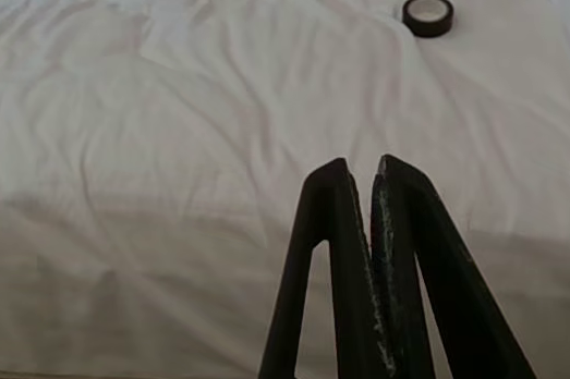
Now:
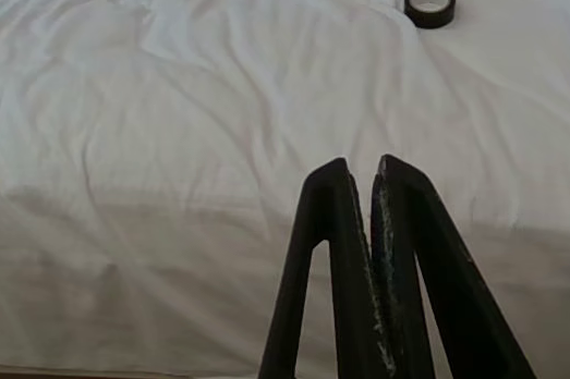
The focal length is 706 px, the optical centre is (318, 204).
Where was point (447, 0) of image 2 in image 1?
[445, 10]
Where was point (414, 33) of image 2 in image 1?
[412, 42]
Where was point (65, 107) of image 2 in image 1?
[64, 113]
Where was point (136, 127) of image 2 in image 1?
[135, 134]
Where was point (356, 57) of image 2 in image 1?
[355, 65]
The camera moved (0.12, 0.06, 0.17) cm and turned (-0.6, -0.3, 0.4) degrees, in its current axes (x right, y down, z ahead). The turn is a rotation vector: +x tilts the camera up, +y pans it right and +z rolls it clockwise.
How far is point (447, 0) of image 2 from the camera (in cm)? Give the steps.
Same point in image 1: (445, 10)
Lens distortion: small
Without the rotation = (445, 10) rotated by (0.6, 0.3, -0.4) degrees = (448, 1)
Parallax in x = 448 - 447 = 1 px, too small to triangulate
Depth ≈ 76.8 cm
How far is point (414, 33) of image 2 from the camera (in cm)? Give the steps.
Same point in image 1: (412, 42)
Lens distortion: small
Without the rotation = (412, 42) rotated by (0.6, 0.3, -0.4) degrees = (415, 33)
Parallax in x = 415 - 414 = 1 px, too small to triangulate
Depth ≈ 73.9 cm
